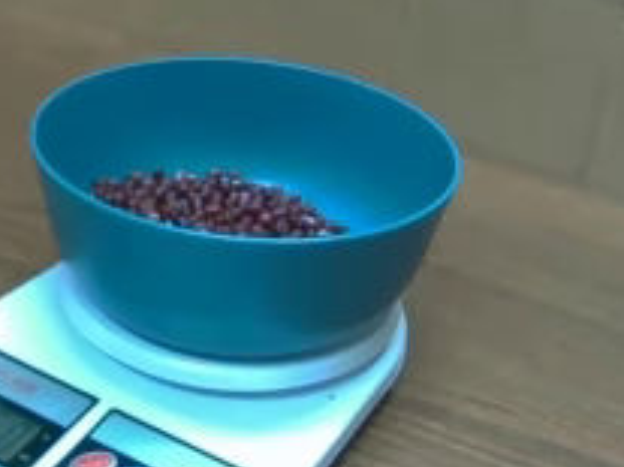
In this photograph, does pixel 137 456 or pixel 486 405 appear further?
pixel 486 405

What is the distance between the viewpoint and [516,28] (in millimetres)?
627

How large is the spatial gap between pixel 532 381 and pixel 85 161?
8.64 inches

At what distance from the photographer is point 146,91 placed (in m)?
0.441

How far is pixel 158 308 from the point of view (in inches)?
13.42

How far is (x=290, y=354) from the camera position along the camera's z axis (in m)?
0.363

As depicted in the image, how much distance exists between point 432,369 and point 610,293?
0.133m

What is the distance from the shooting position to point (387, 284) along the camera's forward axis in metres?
0.357

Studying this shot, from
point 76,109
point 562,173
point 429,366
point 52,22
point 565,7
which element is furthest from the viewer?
point 52,22

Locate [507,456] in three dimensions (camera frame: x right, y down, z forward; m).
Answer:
(0.079, 0.089, 0.397)

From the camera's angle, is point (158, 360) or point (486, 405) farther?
point (486, 405)

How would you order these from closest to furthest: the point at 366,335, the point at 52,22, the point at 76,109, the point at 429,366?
the point at 366,335, the point at 76,109, the point at 429,366, the point at 52,22

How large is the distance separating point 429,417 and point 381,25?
343mm

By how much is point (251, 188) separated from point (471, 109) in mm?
255

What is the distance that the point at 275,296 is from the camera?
0.331m

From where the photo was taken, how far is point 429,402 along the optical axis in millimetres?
420

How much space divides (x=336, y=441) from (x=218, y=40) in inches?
17.76

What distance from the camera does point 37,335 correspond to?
39.0cm

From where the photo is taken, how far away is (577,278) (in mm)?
532

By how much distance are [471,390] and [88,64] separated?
418mm

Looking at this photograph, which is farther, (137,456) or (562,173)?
(562,173)

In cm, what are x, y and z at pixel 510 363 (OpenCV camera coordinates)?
(9.3, 6.0, 45.5)

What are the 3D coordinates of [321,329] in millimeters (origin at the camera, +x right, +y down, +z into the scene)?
(4, 34, 354)
